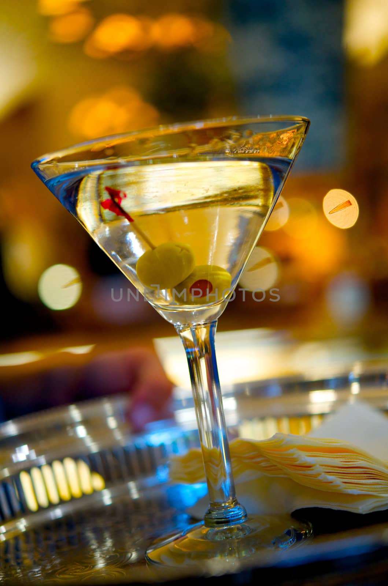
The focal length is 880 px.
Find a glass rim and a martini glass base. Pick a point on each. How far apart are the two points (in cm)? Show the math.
Glass rim: at (167, 130), depth: about 33.1 cm
Martini glass base: at (228, 542), depth: about 34.3 cm
Offset across the image: about 16.0 cm
Depth offset = 34.3 - 33.1 = 1.2 cm
Straight-line distance = sqrt(offset across the image^2 + depth offset^2) = sqrt(16.0^2 + 1.2^2) = 16.0 cm
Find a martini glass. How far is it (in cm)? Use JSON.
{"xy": [187, 271], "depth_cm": 35.8}
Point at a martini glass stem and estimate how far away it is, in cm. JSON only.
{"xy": [211, 424], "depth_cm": 36.6}
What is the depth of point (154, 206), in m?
0.347
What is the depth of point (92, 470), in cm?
46.0
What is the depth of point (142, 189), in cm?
34.1
